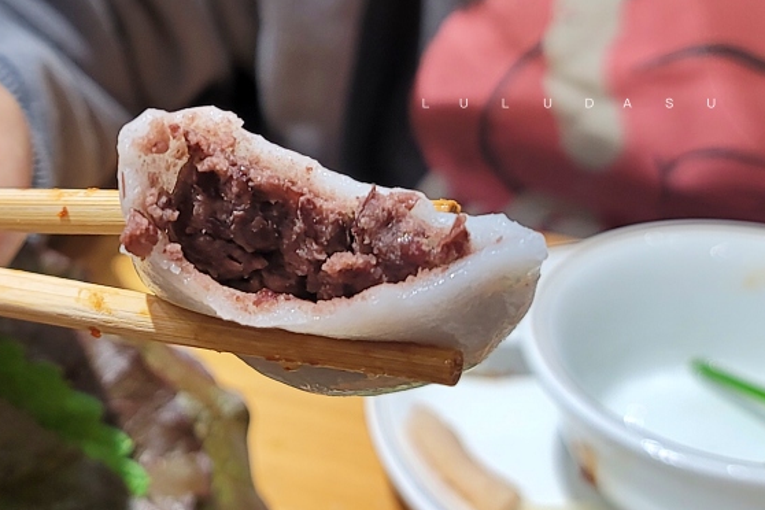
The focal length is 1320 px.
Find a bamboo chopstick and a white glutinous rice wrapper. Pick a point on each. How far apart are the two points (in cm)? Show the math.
Bamboo chopstick: pixel (128, 316), depth ≈ 20.0 cm
White glutinous rice wrapper: pixel (366, 313), depth ≈ 18.6 cm
Difference across the image ≈ 3.5 cm
Depth difference = 20.0 − 18.6 = 1.4 cm
Distance = √(difference across the image² + depth difference²) = √(3.5² + 1.4²) = 3.8 cm
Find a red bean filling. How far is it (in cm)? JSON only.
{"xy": [289, 233], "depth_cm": 20.0}
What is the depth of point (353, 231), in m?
0.198
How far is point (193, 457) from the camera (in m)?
0.273
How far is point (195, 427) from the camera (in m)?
0.278
